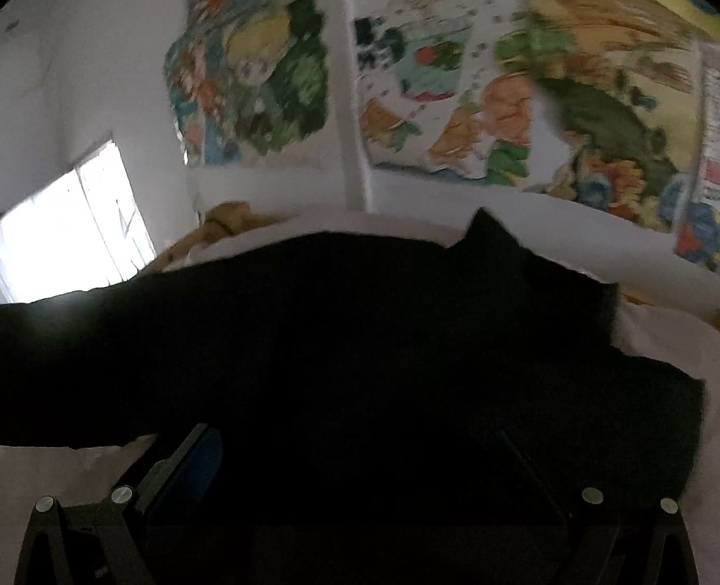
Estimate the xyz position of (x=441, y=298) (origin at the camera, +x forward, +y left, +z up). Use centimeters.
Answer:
(30.7, -8.0, -0.5)

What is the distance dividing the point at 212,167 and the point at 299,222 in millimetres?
402

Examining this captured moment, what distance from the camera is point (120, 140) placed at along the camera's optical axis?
0.801 meters

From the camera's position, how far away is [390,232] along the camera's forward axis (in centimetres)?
45.9

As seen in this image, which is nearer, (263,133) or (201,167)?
(263,133)

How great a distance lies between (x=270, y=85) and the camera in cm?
50.5

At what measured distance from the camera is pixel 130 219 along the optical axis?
1030mm

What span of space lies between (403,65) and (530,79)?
7.37 inches

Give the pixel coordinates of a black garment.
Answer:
[363,346]

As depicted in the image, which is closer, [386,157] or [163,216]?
[386,157]

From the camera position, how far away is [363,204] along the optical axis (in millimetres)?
579

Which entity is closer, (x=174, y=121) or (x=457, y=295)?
(x=457, y=295)

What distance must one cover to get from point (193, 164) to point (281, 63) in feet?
1.309

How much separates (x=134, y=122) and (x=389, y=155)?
2.791 ft

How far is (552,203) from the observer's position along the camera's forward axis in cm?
41.1

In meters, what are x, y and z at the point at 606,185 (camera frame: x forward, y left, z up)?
(0.348, -0.357, 0.169)

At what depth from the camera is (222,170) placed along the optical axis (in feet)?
2.270

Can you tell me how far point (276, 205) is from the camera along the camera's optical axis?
67.7cm
